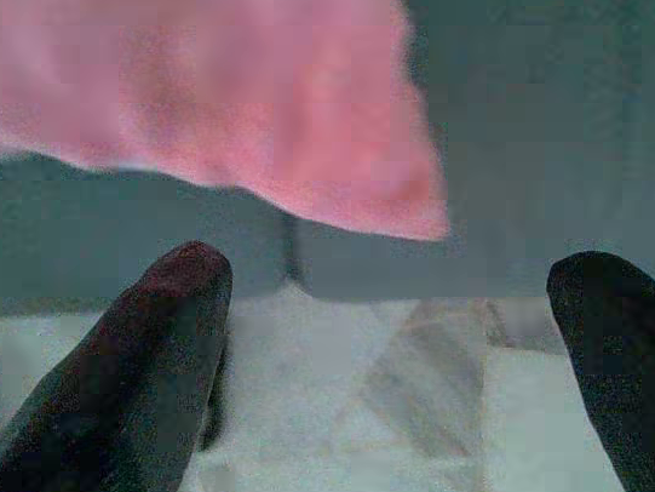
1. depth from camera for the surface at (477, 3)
18.2 cm
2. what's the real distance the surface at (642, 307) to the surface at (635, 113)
16.7 cm
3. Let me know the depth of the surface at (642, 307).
7.1 cm
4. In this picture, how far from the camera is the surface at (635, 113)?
20.0 cm
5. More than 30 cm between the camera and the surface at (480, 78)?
no
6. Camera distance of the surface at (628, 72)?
19.5 cm
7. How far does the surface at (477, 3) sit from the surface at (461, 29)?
1.2 cm
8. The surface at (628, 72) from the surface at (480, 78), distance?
6.5 cm
